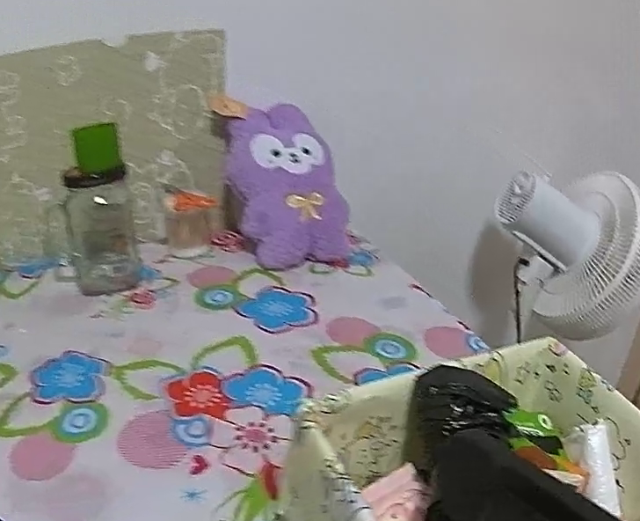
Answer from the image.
how far between pixel x=72, y=403 and pixel x=442, y=342
(in centimetres) Just the number. 34.6
What's nearer the camera in this picture, pixel x=442, y=342 or pixel x=211, y=32? pixel x=442, y=342
If I'm looking through this camera, how far away is pixel x=207, y=149? (in centimetres) Just the number. 70.9
